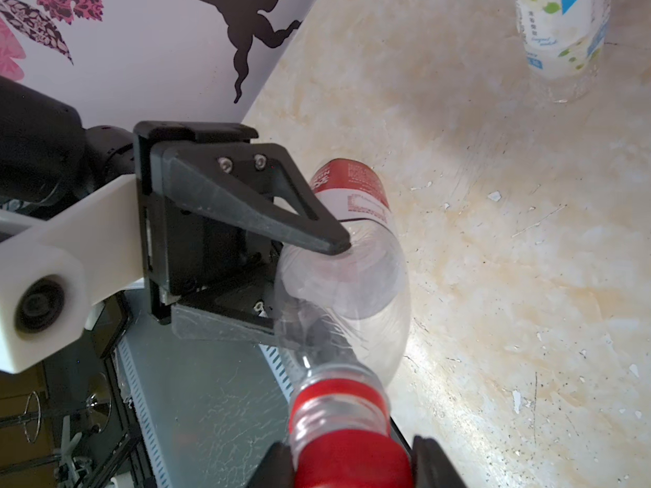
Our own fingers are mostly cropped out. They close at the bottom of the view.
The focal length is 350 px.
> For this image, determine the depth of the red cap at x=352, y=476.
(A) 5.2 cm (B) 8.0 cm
B
